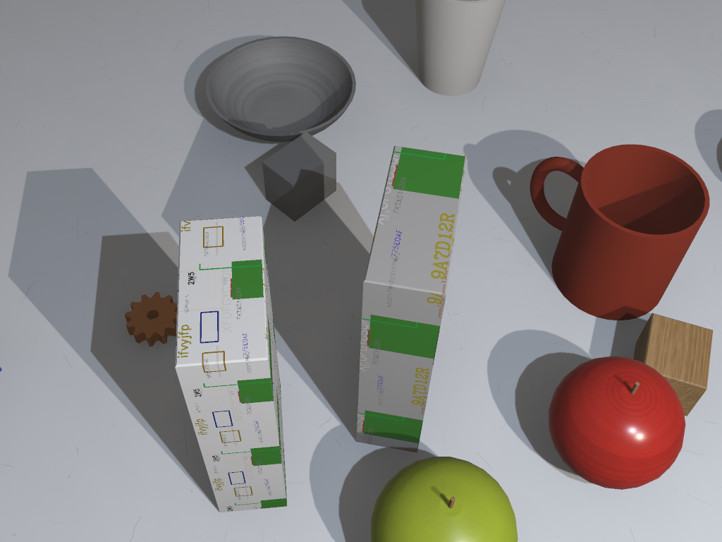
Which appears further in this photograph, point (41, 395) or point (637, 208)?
point (637, 208)

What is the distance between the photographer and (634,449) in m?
0.465

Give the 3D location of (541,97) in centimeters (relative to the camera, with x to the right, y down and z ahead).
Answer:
(16.0, -15.3, 73.2)

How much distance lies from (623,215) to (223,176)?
313 millimetres

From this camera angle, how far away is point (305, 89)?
72.6 centimetres

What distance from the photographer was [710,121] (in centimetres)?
71.9

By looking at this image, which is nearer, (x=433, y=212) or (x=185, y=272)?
(x=185, y=272)

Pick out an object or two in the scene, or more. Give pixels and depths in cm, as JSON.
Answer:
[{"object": "box", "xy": [406, 294], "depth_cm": 39.3}]

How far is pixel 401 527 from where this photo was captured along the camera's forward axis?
0.430 meters

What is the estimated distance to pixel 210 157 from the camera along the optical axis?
67.9cm

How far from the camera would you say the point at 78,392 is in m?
0.548

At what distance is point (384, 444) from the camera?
0.525 metres

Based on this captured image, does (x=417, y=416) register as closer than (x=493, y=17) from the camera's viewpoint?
Yes

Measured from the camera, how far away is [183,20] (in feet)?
2.578

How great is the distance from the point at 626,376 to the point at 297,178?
272 millimetres

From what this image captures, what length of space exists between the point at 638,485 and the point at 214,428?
250 mm

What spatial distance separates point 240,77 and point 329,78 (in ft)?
0.255

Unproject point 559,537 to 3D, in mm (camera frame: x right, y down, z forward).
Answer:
(119, 160, 497)
